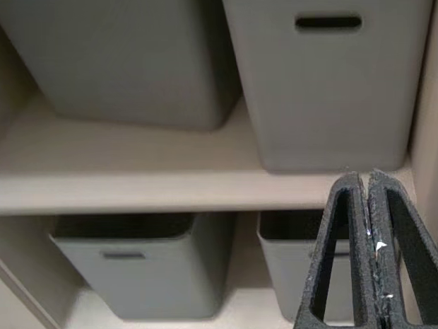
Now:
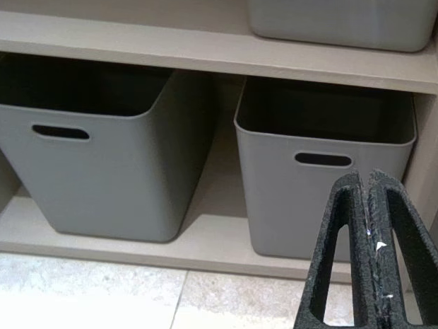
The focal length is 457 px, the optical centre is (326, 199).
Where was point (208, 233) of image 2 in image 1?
[243, 308]
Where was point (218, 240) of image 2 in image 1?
[252, 311]
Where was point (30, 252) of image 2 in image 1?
out of view
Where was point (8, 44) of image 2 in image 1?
[83, 206]
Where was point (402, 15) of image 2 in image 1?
[378, 149]
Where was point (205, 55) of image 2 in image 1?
[230, 196]
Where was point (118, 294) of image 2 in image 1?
out of view
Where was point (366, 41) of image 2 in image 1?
[353, 167]
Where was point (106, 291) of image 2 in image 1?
out of view
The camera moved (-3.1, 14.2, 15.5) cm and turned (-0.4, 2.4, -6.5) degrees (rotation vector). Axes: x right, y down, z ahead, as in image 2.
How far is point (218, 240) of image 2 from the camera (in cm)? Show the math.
Same point in image 1: (252, 311)
Lens distortion: small
With the camera's turn undone = (252, 311) rotated by (0.4, -2.4, 6.5) degrees = (220, 298)
Shift in y = 298 - 240 = 58 px
Pixels from centre = 298 - 199 = 99 px
Depth = (focal length * move down - pixels from centre * move ahead) / shift = (457 * 14.2 - 99 * 15.5) / 58 = (6489.4 - 1534.5) / 58 = 4954.9 / 58 = 85.4 cm
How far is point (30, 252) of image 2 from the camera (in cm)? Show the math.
Same point in image 1: out of view, so can't triangulate
Depth by eye ≈ 81.4 cm
